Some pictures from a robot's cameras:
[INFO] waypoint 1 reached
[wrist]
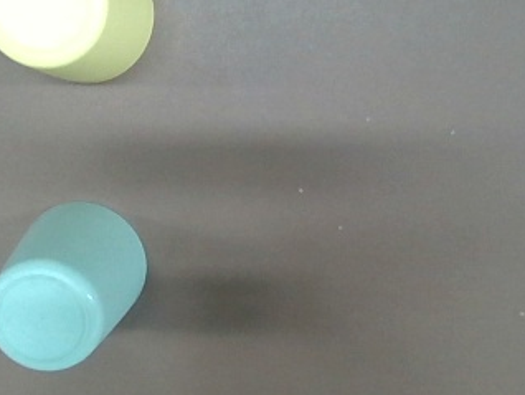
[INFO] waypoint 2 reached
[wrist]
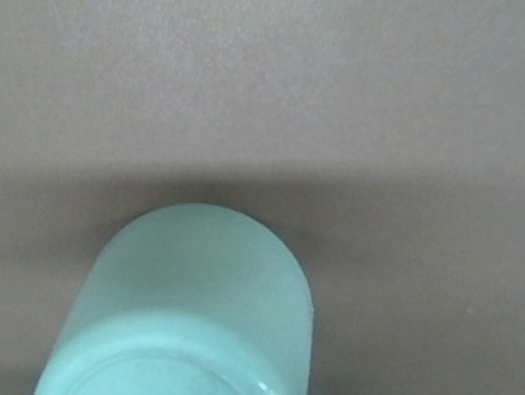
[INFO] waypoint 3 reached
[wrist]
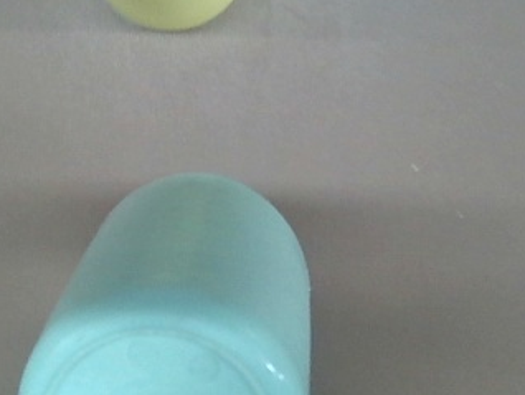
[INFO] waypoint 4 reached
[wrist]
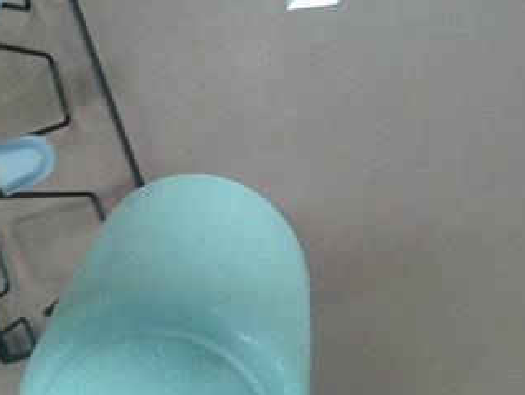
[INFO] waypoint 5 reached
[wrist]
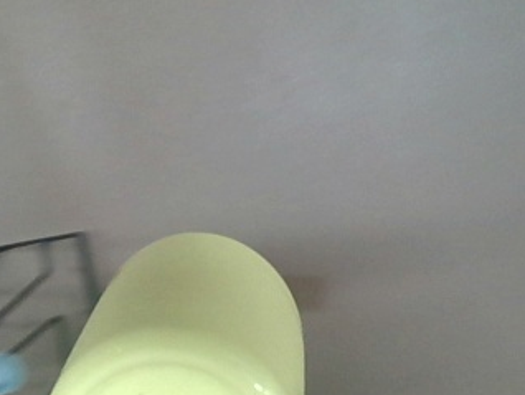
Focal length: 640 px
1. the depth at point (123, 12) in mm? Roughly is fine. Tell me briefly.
Looks like 416mm.
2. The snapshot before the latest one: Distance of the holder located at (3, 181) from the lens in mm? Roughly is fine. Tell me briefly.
Estimated at 247mm.
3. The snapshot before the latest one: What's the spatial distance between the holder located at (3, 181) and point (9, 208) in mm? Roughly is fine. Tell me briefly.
Straight line: 170mm.
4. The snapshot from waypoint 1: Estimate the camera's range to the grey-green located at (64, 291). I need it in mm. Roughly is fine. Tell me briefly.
Estimated at 286mm.
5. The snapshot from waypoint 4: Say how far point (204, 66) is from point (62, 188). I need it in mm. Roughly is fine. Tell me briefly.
Looks like 119mm.
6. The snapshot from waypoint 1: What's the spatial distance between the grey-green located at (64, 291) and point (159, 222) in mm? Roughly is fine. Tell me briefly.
roughly 93mm
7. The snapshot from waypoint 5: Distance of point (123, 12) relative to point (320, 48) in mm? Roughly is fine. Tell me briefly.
Somewhere around 132mm.
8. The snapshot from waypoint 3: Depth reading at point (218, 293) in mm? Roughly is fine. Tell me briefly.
Maybe 120mm.
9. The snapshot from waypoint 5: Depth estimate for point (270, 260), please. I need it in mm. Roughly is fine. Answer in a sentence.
Point (270, 260) sits about 422mm away.
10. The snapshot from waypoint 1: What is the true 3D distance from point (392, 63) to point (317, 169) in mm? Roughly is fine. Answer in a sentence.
My estimate is 70mm.
